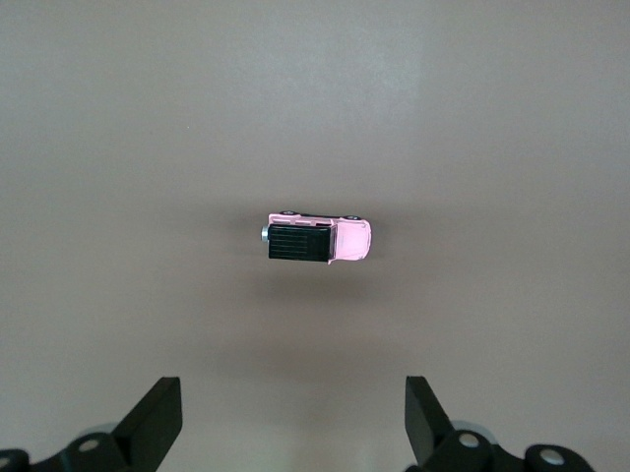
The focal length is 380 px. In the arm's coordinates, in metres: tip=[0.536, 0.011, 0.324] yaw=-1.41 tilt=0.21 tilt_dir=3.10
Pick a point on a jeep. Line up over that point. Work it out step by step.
Jeep: at (317, 237)
Going straight down, the gripper lands at: (318, 227)
Error right in the picture ≈ -0.001 m
Error up in the picture ≈ -0.010 m
Picture right, in the arm's axes = (cos(yaw), sin(yaw)) = (cos(-1.41), sin(-1.41)) = (0.160, -0.987)
Picture up, in the arm's axes = (-sin(yaw), cos(yaw)) = (0.987, 0.160)
Move = error right × picture right + error up × picture up = -0.001 × (0.160, -0.987) + (-0.010) × (0.987, 0.160) = (-0.010, -0.001) m
Goal = tip + move = (0.536, 0.011) + (-0.010, -0.001) = (0.526, 0.010) m
Distance to move = √((-0.010)² + (-0.001)²) = 0.010 m
Lined up to begin with (within 0.02 m)? 0.010 < 0.02, so yes
